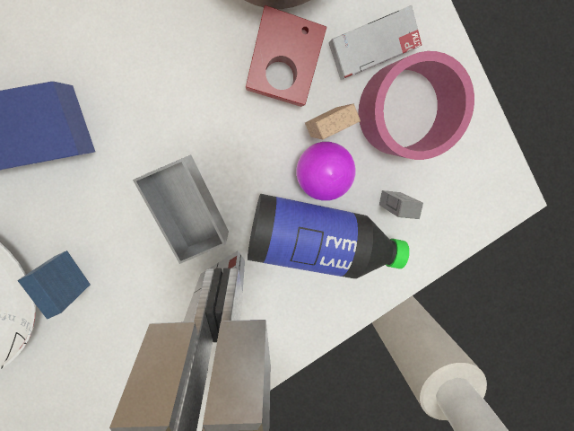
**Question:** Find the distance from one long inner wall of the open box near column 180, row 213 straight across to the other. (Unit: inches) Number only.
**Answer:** 1.7

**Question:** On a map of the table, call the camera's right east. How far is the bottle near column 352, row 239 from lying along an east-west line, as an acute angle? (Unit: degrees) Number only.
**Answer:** 13

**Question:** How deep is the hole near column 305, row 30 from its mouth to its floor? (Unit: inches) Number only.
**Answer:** 0.4

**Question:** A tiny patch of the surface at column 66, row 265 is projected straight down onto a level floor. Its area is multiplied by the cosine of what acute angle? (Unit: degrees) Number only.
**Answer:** 90

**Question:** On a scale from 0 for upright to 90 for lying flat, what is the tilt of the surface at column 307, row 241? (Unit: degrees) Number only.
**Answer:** 81

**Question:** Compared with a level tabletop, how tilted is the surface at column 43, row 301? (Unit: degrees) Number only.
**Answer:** 1

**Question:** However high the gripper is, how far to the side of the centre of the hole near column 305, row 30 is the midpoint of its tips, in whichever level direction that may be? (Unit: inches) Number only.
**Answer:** 5.8

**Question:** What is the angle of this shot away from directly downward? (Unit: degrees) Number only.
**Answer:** 16

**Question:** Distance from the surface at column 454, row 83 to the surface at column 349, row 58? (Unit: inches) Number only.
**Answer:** 3.9

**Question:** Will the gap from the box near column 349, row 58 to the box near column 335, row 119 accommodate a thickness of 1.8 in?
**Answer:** Nope.

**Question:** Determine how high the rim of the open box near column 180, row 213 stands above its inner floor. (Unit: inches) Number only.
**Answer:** 1.5

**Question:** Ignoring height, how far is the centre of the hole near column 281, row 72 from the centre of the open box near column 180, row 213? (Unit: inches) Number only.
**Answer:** 6.1

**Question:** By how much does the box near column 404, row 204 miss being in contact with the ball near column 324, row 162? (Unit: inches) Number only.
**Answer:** 1.8

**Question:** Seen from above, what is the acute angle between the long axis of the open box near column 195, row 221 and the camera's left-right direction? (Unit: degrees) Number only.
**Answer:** 68

